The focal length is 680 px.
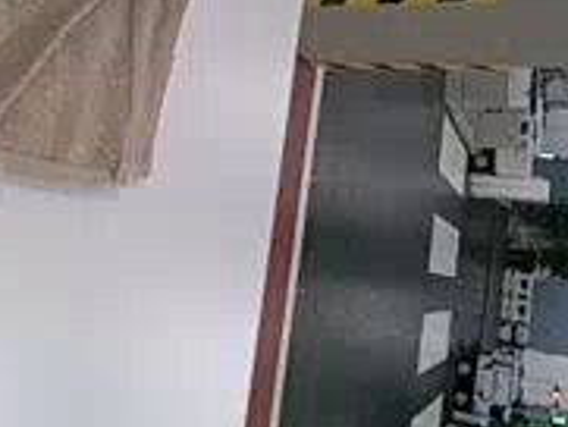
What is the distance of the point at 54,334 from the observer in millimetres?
304

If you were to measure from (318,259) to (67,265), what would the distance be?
3150mm

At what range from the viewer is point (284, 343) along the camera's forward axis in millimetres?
3029

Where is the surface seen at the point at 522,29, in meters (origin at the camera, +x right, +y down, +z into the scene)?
(0.766, -0.601, 2.292)

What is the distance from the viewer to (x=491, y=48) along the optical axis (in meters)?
2.509

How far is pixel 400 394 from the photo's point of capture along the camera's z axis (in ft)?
18.994

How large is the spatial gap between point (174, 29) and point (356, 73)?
350.6 cm

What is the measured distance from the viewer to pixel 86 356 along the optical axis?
1.076ft

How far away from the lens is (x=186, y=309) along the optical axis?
0.418m

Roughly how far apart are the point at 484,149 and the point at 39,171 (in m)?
9.037

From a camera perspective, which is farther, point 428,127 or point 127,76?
point 428,127

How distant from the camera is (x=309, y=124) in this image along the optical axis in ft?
10.078

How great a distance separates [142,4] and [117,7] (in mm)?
15

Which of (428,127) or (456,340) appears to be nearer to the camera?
(428,127)

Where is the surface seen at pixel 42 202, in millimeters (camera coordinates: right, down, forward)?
(-105, -5, 286)

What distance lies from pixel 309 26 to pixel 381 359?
310.1 cm

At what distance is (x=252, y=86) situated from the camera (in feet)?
1.543

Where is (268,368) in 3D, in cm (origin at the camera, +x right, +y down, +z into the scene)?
(-7.7, 64.4, 291.7)

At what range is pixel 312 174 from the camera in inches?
127.11

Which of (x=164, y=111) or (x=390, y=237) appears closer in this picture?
(x=164, y=111)

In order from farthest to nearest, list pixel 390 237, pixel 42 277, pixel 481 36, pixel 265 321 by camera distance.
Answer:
pixel 390 237 → pixel 265 321 → pixel 481 36 → pixel 42 277

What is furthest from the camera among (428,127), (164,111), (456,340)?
(456,340)

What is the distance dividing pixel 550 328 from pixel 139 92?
48.811 ft
